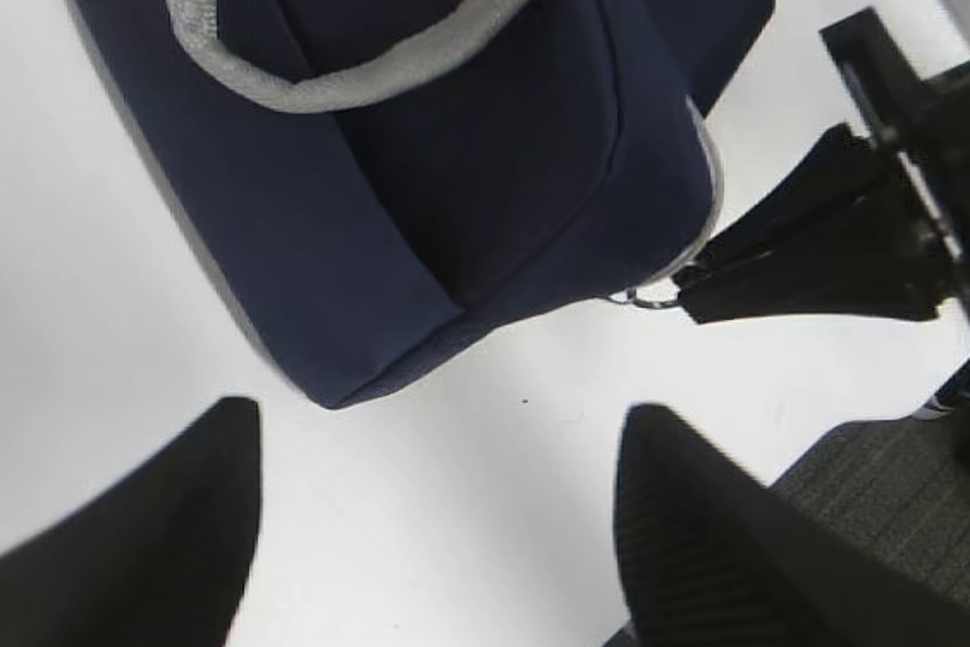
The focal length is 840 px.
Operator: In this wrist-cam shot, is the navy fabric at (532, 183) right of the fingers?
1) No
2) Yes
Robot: 2
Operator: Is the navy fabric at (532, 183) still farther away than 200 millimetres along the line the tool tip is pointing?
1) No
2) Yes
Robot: 1
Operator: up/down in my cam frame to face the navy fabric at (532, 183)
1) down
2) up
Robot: 2
